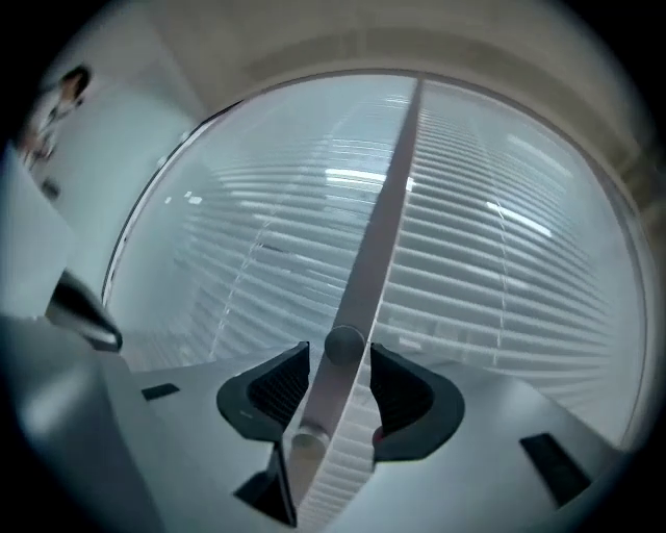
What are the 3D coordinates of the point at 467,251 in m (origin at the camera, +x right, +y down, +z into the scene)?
(0.140, -0.014, 0.135)

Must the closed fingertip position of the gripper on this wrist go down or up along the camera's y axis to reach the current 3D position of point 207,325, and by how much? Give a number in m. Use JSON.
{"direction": "down", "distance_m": 0.033}

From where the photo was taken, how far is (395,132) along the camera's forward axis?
226mm

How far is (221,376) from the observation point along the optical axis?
0.151 m

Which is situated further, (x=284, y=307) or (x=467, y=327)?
(x=284, y=307)

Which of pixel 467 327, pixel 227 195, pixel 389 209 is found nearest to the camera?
pixel 467 327

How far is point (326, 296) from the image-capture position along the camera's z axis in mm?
158

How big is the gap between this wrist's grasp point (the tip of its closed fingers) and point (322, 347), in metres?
0.046

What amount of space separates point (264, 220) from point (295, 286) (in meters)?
0.116

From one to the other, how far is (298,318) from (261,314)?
0.155 feet

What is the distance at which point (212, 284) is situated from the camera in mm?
200

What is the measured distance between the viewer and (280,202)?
0.718 ft

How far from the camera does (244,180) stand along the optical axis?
0.265 meters

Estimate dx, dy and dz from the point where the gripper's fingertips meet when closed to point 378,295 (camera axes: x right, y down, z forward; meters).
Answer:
(0.045, -0.027, 0.025)

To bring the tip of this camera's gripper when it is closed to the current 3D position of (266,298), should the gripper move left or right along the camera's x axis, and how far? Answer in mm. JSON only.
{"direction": "left", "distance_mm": 71}

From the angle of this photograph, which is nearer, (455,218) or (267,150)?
(455,218)

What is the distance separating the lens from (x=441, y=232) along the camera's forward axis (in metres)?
0.147

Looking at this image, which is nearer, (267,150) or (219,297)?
(219,297)

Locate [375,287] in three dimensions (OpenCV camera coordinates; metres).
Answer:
(0.036, 0.020, 0.135)

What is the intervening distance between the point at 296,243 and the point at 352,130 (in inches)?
9.98

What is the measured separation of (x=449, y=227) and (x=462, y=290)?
0.070 meters

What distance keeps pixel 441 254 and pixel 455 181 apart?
11.5 cm

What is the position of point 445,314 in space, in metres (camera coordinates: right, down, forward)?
(0.102, 0.046, 0.122)

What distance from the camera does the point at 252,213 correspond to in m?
0.226

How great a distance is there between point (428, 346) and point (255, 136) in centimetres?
55.5

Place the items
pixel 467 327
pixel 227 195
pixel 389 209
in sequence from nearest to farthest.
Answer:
pixel 467 327
pixel 389 209
pixel 227 195

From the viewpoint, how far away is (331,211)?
0.192m
